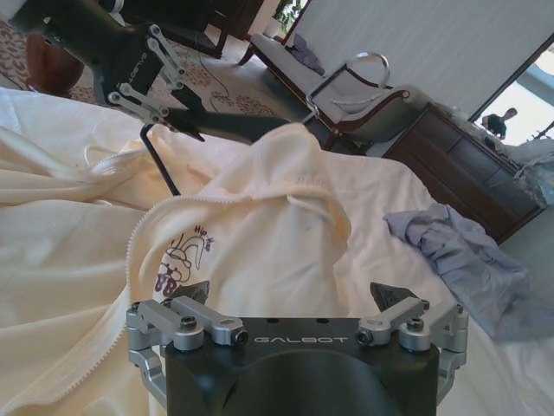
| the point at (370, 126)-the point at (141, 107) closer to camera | the point at (141, 107) |
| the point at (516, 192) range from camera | 2.32 meters |
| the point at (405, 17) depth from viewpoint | 3.18 meters |
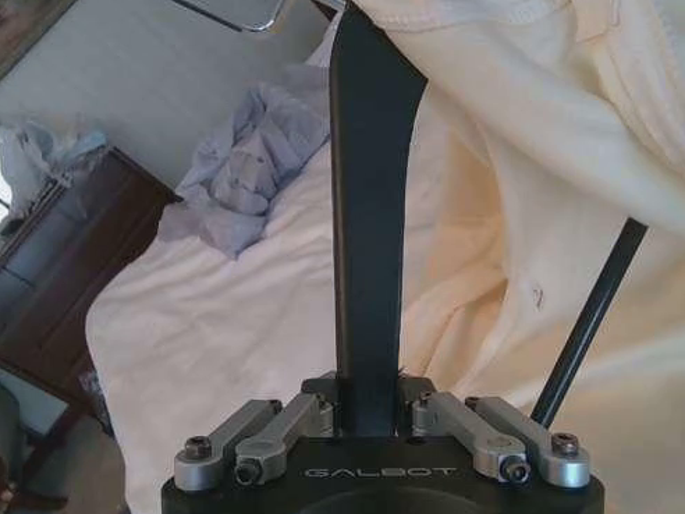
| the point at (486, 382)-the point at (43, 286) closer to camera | the point at (486, 382) |
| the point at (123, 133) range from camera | 2.97 meters |
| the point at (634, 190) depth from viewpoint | 0.19 meters |
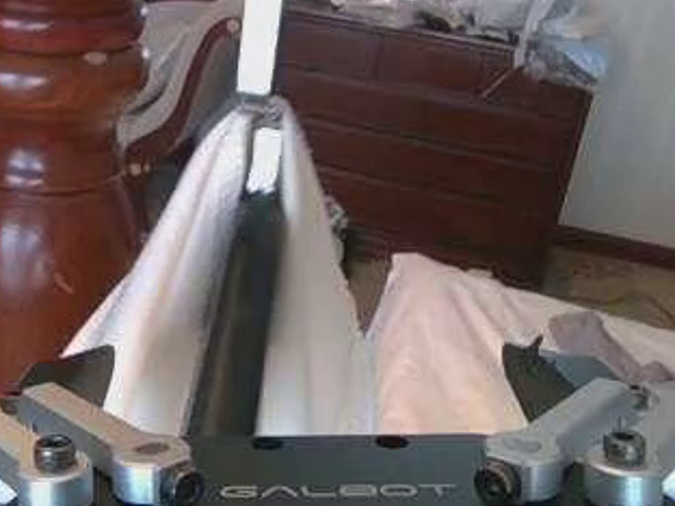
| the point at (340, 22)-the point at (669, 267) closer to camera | the point at (340, 22) |
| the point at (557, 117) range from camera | 2.94 meters |
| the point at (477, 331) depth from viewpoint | 1.56 meters |
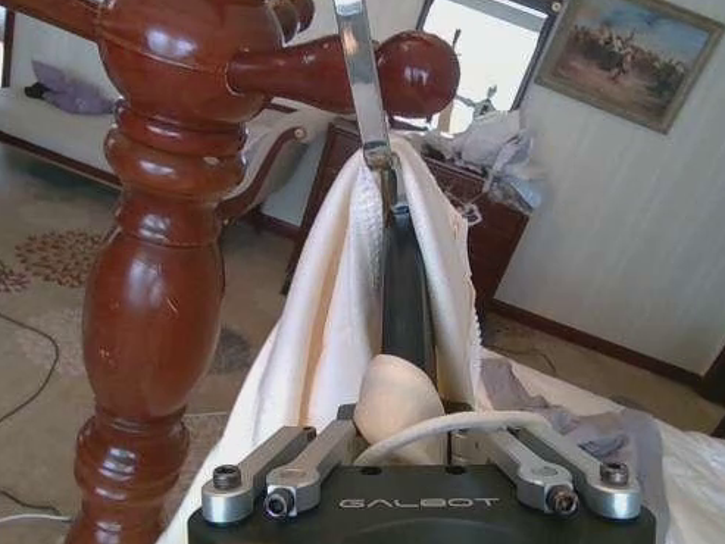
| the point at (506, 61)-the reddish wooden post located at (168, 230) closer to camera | the reddish wooden post located at (168, 230) |
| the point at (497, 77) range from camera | 3.12 meters |
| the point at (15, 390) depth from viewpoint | 1.82 meters |
